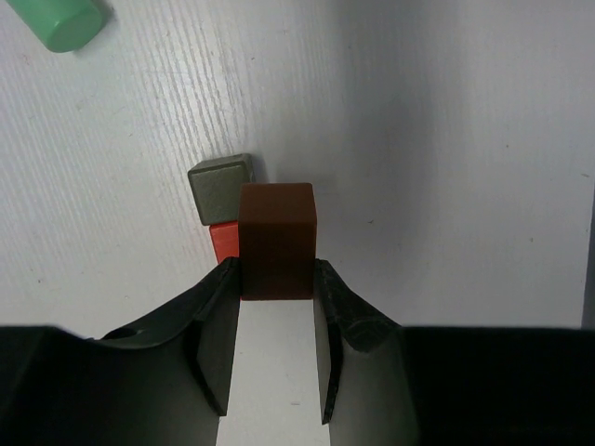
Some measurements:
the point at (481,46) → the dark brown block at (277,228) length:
149 millimetres
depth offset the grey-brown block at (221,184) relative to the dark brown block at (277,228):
41 millimetres
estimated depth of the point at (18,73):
186 millimetres
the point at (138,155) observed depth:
201 millimetres
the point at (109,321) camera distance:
235 millimetres
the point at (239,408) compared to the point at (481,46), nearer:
The point at (481,46)
